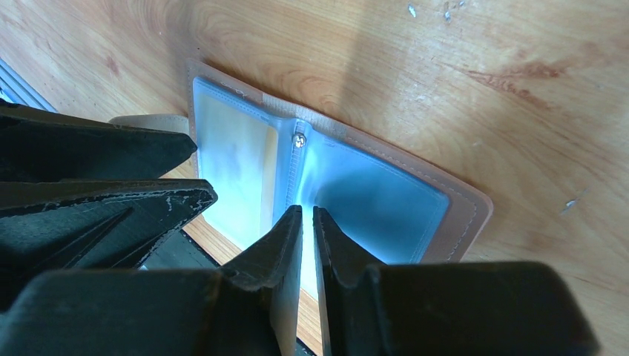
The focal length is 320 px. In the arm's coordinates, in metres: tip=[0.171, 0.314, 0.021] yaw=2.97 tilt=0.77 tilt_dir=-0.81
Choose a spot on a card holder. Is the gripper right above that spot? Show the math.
Card holder: at (282, 157)
Where the gripper would land: (309, 207)
Offset right in the picture ~ -0.014 m
Offset up in the picture ~ 0.024 m
Picture right, in the arm's axes = (cos(yaw), sin(yaw)) = (cos(2.97), sin(2.97)) = (-0.985, 0.171)
Picture up, in the arm's axes = (-sin(yaw), cos(yaw)) = (-0.171, -0.985)
Move = offset right * picture right + offset up * picture up = -0.014 * (-0.985, 0.171) + 0.024 * (-0.171, -0.985) = (0.010, -0.026) m
New position = tip + move = (0.171, 0.314) + (0.010, -0.026) = (0.181, 0.288) m
Distance to move = sqrt(0.010**2 + (-0.026)**2) = 0.028 m
Lined up (within 0.02 m)? 0.028 >= 0.02, so no
